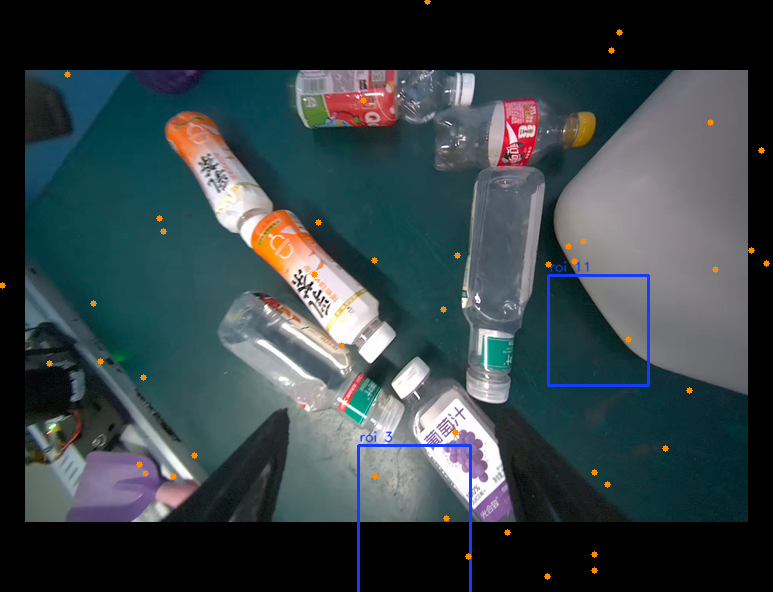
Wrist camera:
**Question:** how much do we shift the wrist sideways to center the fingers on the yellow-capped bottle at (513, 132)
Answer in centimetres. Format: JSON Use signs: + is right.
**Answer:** {"right_cm": 12.6}

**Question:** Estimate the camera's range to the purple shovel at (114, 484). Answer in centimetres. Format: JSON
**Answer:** {"estimate_cm": 30.6}

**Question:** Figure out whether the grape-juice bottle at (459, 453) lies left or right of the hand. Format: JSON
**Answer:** {"estimate": "right"}

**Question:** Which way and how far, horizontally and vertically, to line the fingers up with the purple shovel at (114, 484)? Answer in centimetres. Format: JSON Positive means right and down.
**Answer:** {"right_cm": -32.8, "down_cm": 25.9}

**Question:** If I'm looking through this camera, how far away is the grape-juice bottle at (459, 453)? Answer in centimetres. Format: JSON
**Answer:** {"estimate_cm": 23.4}

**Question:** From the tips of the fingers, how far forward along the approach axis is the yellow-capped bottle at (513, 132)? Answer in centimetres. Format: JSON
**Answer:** {"estimate_cm": 21.8}

